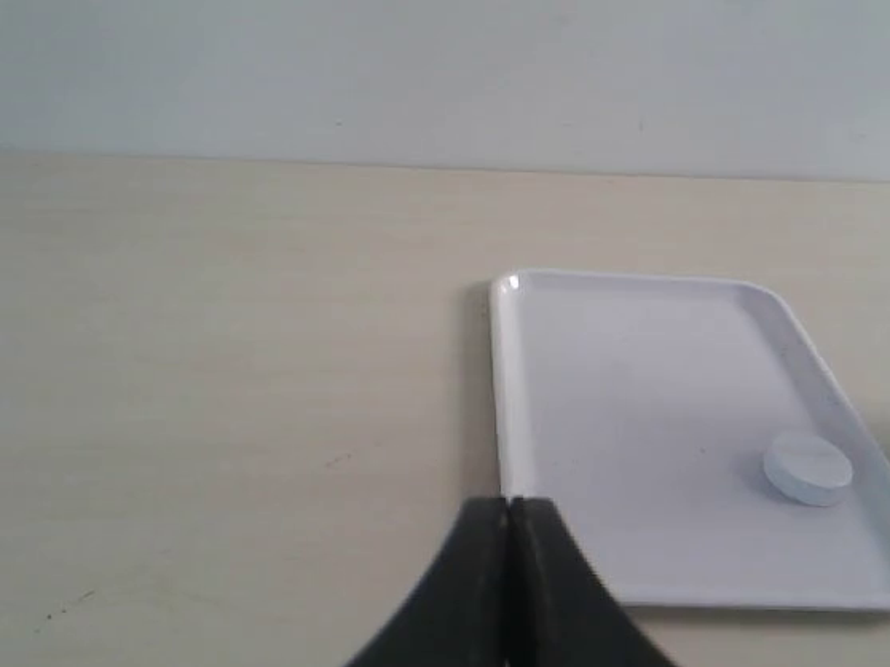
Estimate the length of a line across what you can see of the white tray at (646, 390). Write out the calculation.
Actual span: about 19.2 cm
Opposite edges: (497, 435), (875, 444)
Span in the image = sqrt((875 - 497)^2 + (444 - 435)^2) = 378 px
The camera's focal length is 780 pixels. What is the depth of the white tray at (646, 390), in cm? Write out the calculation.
Distance from the camera = focal length * actual span / span in the image = 780 * 19.2 / 378 = 39.6 cm
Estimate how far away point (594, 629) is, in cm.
8.1
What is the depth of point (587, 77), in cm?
61.6
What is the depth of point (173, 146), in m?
0.606
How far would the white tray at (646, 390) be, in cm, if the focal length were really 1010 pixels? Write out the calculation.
Distance from the camera = focal length * actual span / span in the image = 1010 * 19.2 / 378 = 51.3 cm
